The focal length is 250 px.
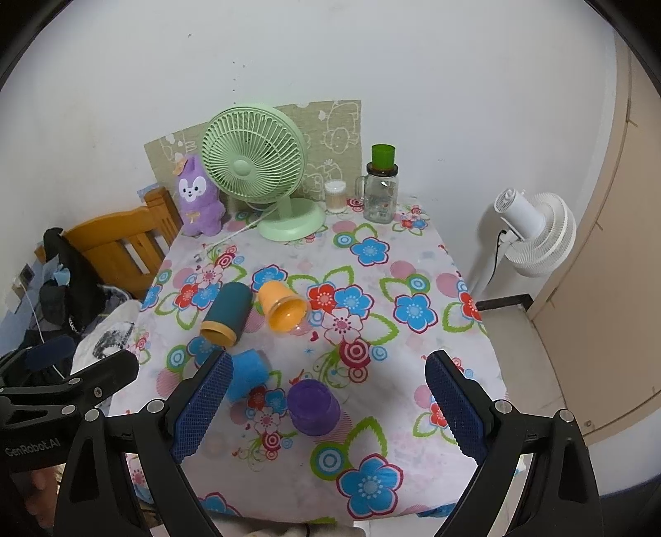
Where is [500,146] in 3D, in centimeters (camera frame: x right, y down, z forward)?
(52.9, -41.9, 56.4)

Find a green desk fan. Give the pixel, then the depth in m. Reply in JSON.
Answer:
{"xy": [260, 165], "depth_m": 0.400}

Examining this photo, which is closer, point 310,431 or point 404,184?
point 310,431

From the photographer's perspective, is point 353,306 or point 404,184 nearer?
point 353,306

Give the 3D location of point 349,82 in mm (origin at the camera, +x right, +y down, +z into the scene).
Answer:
(49, -472, 464)

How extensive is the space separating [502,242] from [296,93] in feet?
2.341

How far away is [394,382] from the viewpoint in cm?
34.9

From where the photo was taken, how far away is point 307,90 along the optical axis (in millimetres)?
476

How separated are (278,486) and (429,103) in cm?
83.6

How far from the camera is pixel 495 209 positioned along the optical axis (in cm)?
61.3

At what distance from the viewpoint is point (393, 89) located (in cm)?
47.5

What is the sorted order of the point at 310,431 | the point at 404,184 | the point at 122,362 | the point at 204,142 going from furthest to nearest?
1. the point at 404,184
2. the point at 204,142
3. the point at 310,431
4. the point at 122,362

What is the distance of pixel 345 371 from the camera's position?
0.368 meters

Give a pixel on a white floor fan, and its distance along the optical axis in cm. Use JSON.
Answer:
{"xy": [533, 231], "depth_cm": 55.6}

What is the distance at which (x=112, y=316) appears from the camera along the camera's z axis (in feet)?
2.015

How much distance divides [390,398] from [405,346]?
9.1cm

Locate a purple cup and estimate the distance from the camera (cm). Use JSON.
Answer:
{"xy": [313, 406], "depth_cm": 26.3}

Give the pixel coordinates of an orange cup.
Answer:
[282, 307]

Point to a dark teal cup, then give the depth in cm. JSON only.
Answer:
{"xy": [229, 313], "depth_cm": 39.5}

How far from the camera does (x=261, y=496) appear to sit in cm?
24.3

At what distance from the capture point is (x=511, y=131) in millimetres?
521

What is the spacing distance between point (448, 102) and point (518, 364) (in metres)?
1.245

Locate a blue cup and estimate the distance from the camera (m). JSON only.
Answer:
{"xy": [247, 373], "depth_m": 0.322}
